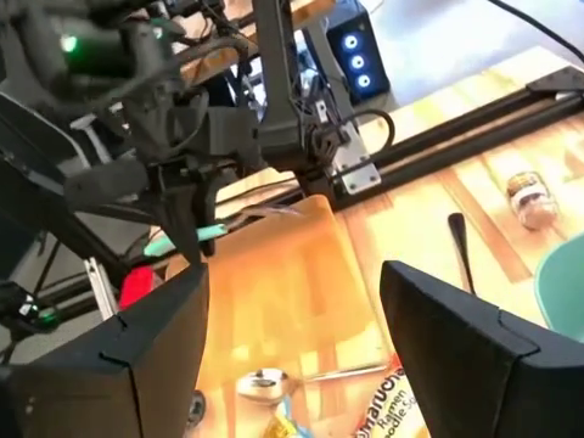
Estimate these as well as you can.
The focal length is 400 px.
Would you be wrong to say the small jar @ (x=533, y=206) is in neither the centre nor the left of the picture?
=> No.
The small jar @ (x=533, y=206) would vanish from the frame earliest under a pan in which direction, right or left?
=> Left.
